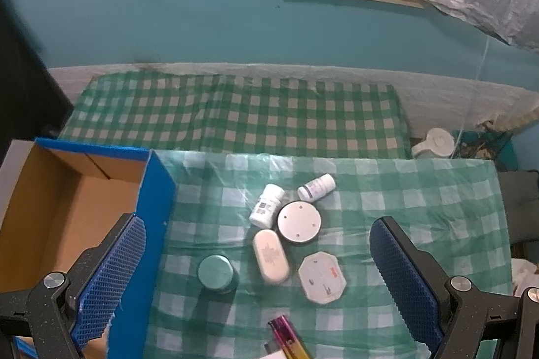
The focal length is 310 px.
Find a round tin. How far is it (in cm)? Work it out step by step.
Pixel: (299, 221)
Opposite edges: (277, 222), (321, 222)
Size in the image = 321 - 277 = 44 px
Physical size ≈ 5.9 cm
Depth = focal length × physical size / size in the image = 310 × 5.9 / 44 = 41.6 cm
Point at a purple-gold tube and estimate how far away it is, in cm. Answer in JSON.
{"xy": [291, 344], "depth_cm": 31.4}
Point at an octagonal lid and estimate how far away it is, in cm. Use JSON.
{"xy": [323, 277], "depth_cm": 34.9}
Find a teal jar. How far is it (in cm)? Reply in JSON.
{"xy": [215, 272], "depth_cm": 32.4}
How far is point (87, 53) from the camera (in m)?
1.026
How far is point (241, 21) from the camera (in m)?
0.855
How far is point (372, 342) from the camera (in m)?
0.309
